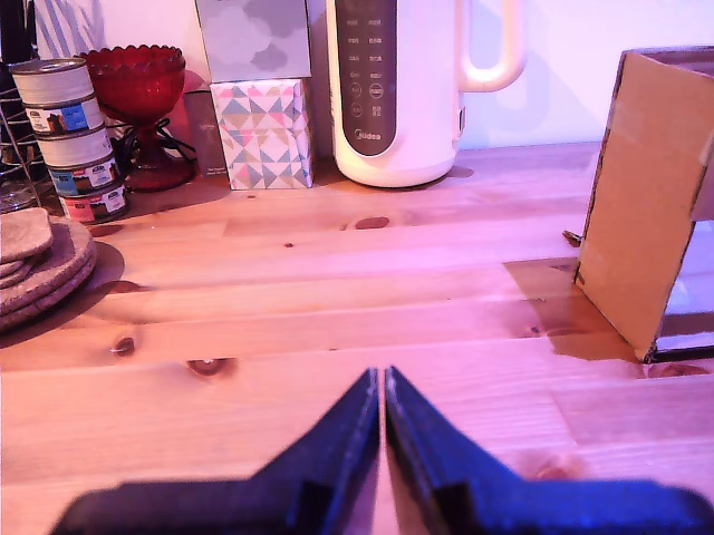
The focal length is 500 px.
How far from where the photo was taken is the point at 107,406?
0.324 meters

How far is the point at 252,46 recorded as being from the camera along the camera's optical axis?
54.5 centimetres

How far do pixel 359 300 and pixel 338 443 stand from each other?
0.308 m

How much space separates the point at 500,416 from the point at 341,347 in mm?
115

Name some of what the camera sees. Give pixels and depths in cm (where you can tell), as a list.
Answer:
- red glass dish [141, 105]
- cream appliance [389, 88]: 51.0 cm
- cardboard dice tower [648, 190]

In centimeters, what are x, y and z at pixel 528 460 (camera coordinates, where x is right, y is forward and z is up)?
(8.8, 26.4, -9.9)

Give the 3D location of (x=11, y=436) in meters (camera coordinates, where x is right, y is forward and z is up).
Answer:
(-0.214, 0.310, -0.101)

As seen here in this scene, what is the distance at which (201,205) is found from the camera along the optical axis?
23.16 inches

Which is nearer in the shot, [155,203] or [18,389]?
[18,389]

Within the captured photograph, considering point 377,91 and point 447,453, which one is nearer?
point 447,453

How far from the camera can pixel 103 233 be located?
54.7cm

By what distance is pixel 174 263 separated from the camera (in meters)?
0.475

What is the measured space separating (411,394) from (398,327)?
25.6 cm

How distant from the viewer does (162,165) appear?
645mm

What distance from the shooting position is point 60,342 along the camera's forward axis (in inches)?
15.21

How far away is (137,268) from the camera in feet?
1.553

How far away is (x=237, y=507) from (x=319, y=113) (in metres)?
0.657
